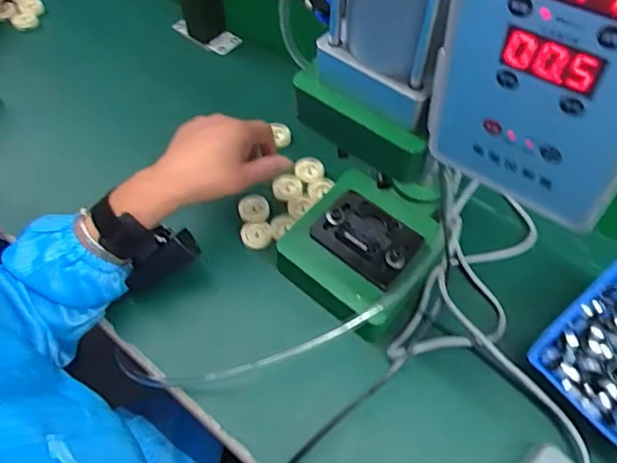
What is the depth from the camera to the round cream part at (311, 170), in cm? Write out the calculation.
Opposite edges: (293, 170), (324, 170)
Physical span parallel to the image plane ≈ 3.6 cm
Span in the image = 324 − 293 = 31 px
Focal length ≈ 530 px
Depth = focal length × physical span ÷ span in the image = 530 × 3.6 ÷ 31 = 61.5 cm
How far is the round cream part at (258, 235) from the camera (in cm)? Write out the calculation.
Opposite edges: (239, 235), (273, 235)
Physical span parallel to the image plane ≈ 3.5 cm
Span in the image = 273 − 239 = 34 px
Depth = focal length × physical span ÷ span in the image = 530 × 3.5 ÷ 34 = 54.6 cm
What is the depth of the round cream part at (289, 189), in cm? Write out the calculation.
Opposite edges: (271, 187), (303, 187)
Physical span parallel to the image plane ≈ 3.5 cm
Span in the image = 303 − 271 = 32 px
Depth = focal length × physical span ÷ span in the image = 530 × 3.5 ÷ 32 = 58.0 cm
